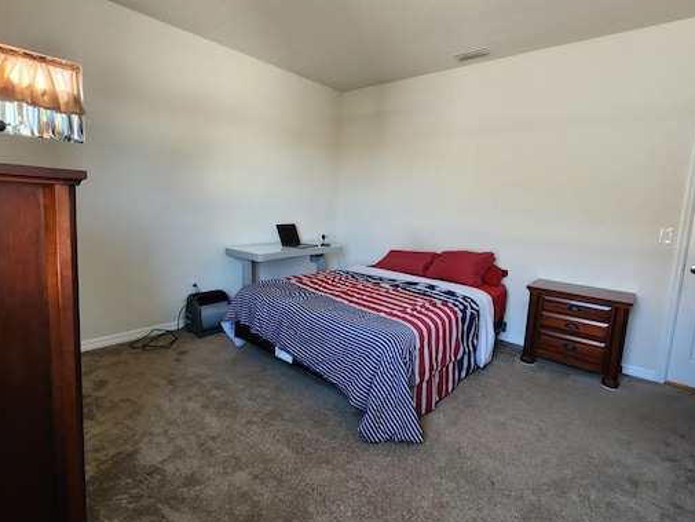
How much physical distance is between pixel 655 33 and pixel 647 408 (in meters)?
2.74

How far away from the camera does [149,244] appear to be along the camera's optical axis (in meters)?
3.33

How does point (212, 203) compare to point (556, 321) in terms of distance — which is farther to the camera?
point (212, 203)

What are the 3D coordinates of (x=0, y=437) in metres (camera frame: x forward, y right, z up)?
(1.16, -1.07, -0.54)

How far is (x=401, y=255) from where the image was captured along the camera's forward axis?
158 inches

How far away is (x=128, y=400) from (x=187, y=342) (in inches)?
38.4

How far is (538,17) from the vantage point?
2743mm

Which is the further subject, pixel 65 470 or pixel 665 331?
pixel 665 331

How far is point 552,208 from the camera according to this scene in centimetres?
337

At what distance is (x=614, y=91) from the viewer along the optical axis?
2.99 m

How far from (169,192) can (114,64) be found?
1070 millimetres

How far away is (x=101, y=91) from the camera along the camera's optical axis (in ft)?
9.45

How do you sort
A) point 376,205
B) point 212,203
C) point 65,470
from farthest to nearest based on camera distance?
point 376,205 > point 212,203 > point 65,470

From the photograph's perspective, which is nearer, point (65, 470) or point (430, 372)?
point (65, 470)

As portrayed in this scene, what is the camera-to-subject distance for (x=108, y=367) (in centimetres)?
278

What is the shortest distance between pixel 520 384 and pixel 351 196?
306cm

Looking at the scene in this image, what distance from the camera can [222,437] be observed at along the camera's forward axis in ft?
6.77

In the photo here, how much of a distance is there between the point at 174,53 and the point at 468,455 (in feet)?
12.5

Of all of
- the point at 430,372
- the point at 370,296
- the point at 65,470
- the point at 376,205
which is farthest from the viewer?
the point at 376,205

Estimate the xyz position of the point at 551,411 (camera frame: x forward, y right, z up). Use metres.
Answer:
(2.47, 1.34, -0.98)

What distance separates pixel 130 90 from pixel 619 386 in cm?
453

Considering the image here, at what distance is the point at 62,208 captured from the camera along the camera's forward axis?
1.18 metres

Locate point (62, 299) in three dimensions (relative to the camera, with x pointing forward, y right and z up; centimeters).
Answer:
(121, -92, -12)
